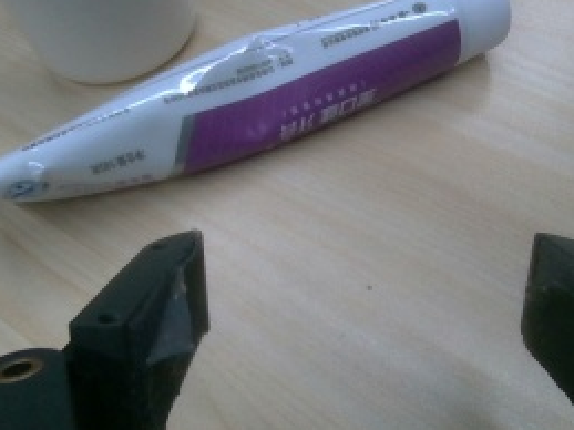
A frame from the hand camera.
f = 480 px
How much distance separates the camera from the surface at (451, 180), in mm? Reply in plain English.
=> 161 millimeters or so.
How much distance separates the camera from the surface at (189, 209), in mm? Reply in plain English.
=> 168 millimeters or so.
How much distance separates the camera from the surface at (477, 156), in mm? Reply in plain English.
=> 165 millimeters or so.
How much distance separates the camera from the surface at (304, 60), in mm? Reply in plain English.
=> 164 millimeters or so.
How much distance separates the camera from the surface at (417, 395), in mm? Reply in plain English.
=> 125 millimeters or so.
